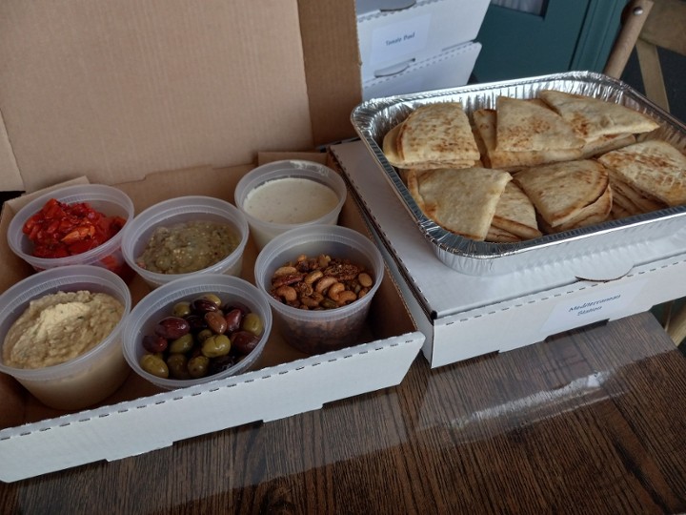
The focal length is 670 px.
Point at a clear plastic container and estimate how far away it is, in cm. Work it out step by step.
Pixel: (189, 293)
Endpoints: (124, 340), (265, 300)
Size in the image = √((265 − 124)² + (340 − 300)²) = 147 px
Real size ≈ 11.8 cm
Depth = focal length × real size / size in the image = 670 × 11.8 / 147 = 53.8 cm
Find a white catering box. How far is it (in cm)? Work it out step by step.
Pixel: (426, 73)
Endpoints: (362, 93), (477, 56)
Size in the image = √((477 − 362)² + (93 − 56)²) = 121 px
Real size ≈ 14.4 cm
Depth = focal length × real size / size in the image = 670 × 14.4 / 121 = 79.7 cm
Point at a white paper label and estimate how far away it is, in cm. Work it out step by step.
Pixel: (592, 307)
Endpoints: (541, 327), (645, 282)
Size in the image = √((645 − 541)² + (327 − 282)²) = 113 px
Real size ≈ 9.1 cm
Depth = focal length × real size / size in the image = 670 × 9.1 / 113 = 54.0 cm
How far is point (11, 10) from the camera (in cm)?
53.2
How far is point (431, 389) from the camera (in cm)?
52.3
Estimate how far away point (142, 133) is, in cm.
61.6
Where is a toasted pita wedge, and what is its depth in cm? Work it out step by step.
Pixel: (596, 115)
Endpoints: (538, 95), (656, 128)
Size in the image = √((656 − 538)² + (128 − 95)²) = 123 px
Real size ≈ 11.5 cm
Depth = focal length × real size / size in the image = 670 × 11.5 / 123 = 62.6 cm
